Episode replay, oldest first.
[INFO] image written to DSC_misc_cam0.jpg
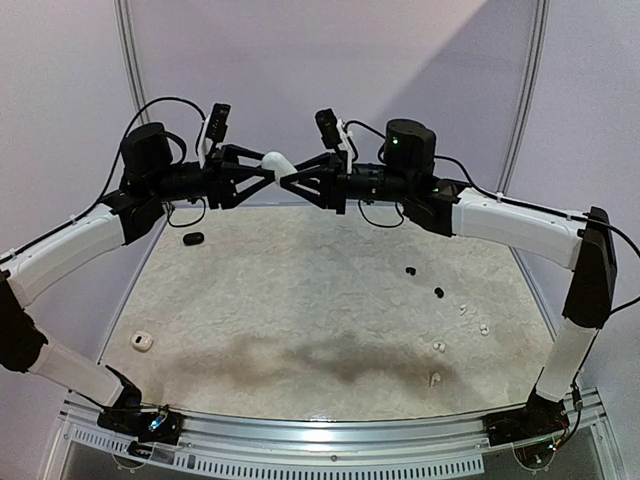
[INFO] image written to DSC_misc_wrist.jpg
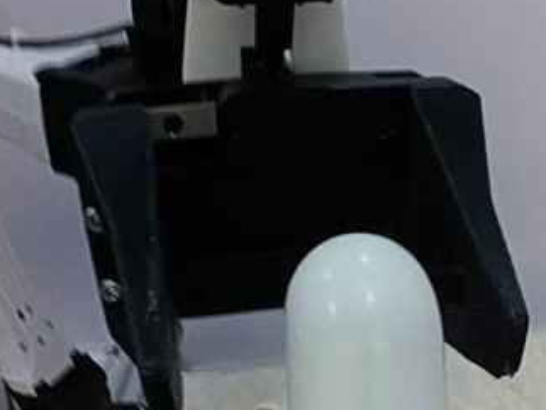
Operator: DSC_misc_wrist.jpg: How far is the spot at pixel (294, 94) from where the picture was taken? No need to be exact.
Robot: 158mm.
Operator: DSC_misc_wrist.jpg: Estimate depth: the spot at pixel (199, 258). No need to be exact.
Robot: 173mm.
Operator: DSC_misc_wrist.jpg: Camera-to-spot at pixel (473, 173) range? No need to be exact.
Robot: 128mm.
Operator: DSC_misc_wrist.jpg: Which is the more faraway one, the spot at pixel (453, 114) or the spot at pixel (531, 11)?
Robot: The spot at pixel (531, 11).
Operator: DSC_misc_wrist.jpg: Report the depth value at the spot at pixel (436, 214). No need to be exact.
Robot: 149mm.
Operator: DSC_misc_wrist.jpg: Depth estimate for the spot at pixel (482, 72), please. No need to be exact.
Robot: 579mm.
